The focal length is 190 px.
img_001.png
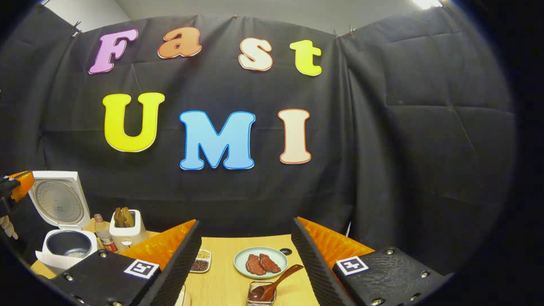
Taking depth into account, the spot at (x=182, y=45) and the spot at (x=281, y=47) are fifty-two centimetres apart.
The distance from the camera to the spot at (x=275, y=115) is eighty-five centimetres.
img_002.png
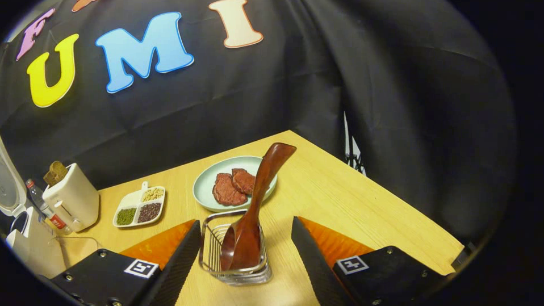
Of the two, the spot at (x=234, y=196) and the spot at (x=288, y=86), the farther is the spot at (x=288, y=86).
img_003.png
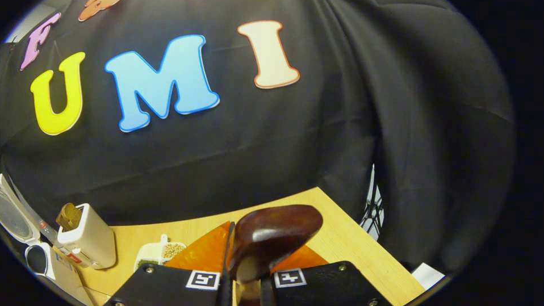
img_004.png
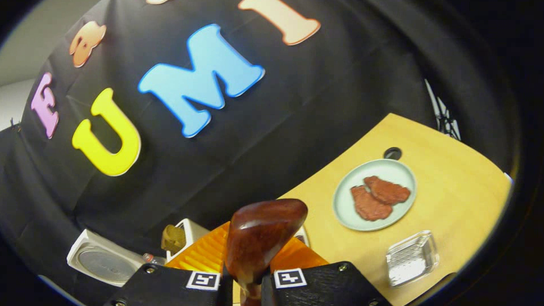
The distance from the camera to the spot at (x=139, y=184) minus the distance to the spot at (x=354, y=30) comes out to eleven centimetres.
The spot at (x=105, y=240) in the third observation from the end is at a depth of twenty-four centimetres.
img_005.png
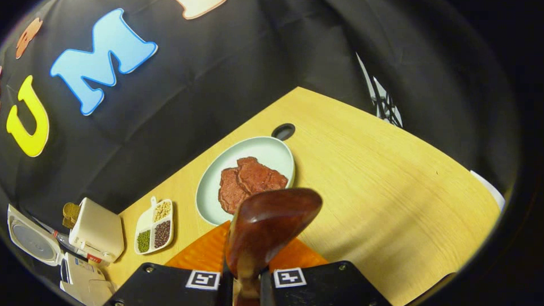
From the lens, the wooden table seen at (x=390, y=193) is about nineteen centimetres away.
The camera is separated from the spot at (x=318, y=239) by nineteen centimetres.
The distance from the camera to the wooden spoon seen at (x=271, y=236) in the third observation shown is six centimetres.
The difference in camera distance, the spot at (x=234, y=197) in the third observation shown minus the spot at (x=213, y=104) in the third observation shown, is twelve centimetres.
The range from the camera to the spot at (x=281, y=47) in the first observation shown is eighty-five centimetres.
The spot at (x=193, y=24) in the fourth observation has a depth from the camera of forty-one centimetres.
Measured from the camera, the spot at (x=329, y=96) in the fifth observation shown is fifty-seven centimetres away.
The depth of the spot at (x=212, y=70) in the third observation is forty-eight centimetres.
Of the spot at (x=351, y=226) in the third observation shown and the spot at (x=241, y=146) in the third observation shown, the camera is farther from the spot at (x=241, y=146) in the third observation shown.
